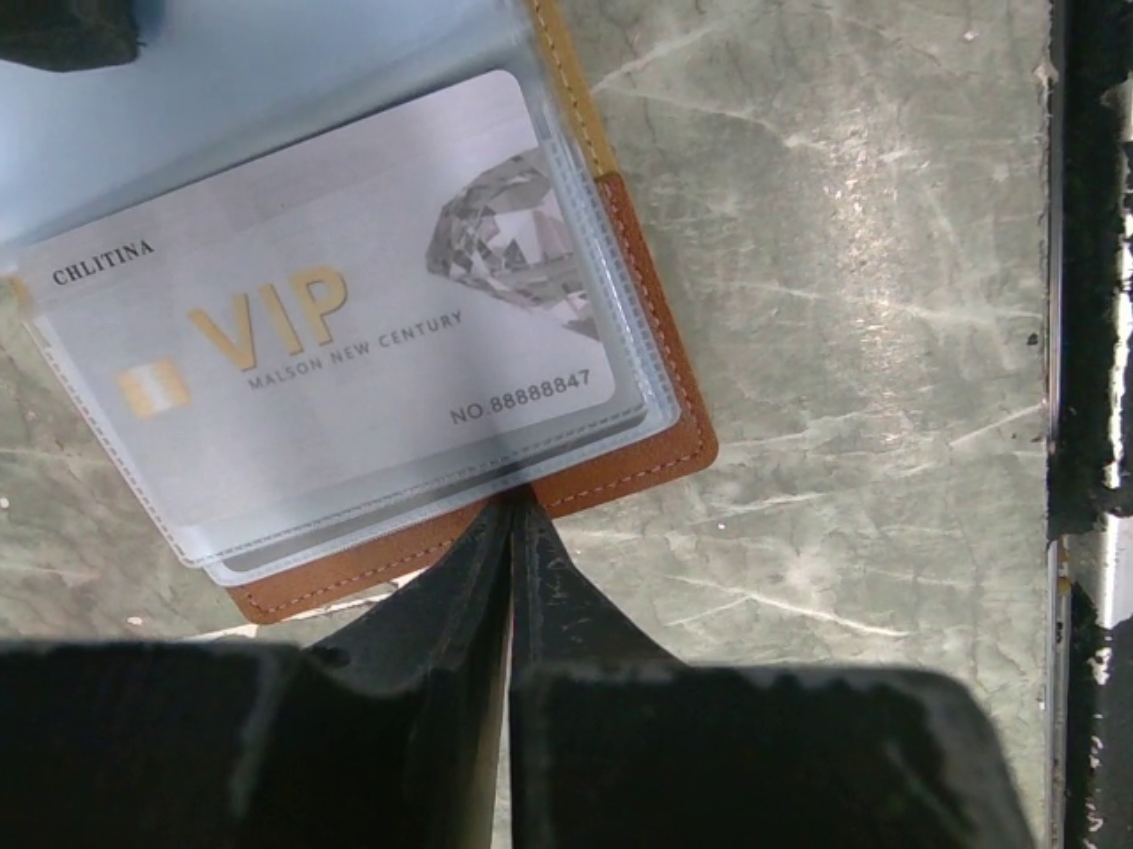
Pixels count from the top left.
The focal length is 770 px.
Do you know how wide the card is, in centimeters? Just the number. 6
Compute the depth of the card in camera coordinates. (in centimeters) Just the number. 13
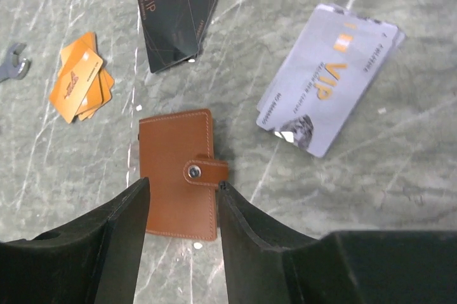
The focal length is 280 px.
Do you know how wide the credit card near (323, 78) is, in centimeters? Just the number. 6
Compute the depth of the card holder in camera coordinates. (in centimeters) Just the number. 23
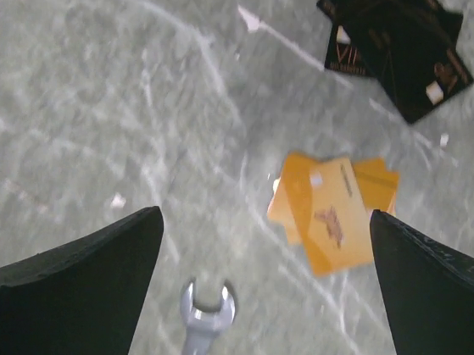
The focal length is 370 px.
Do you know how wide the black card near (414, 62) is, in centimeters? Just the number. 5
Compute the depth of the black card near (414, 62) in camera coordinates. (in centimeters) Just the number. 25
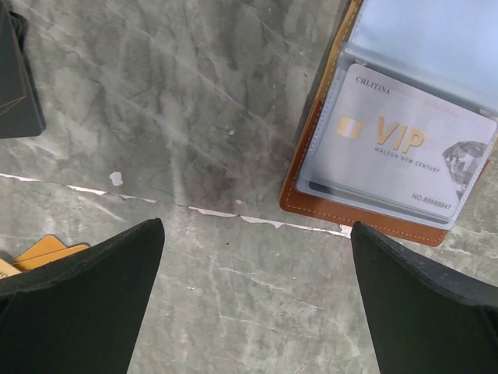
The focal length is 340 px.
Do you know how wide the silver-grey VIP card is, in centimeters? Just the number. 6
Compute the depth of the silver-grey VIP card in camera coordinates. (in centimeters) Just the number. 16
